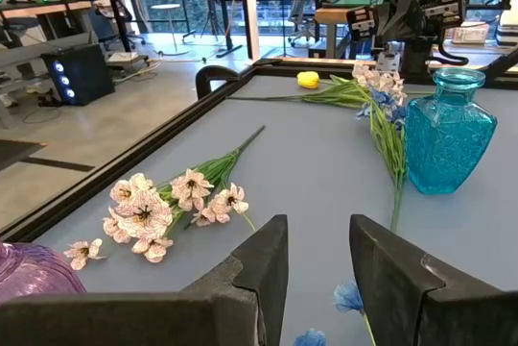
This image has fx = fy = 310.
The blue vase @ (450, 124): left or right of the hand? The blue vase @ (450, 124)? right.
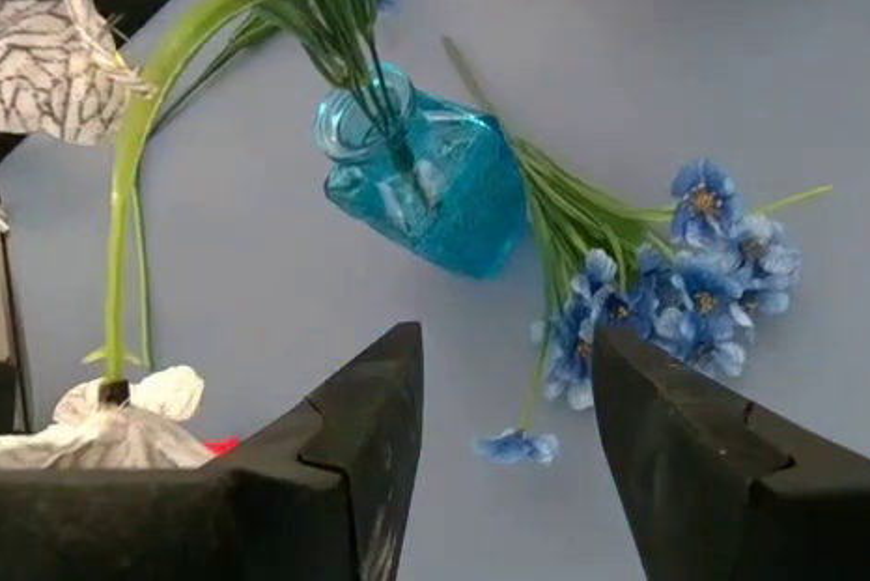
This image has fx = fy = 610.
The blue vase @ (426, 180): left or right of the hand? The blue vase @ (426, 180)? left.
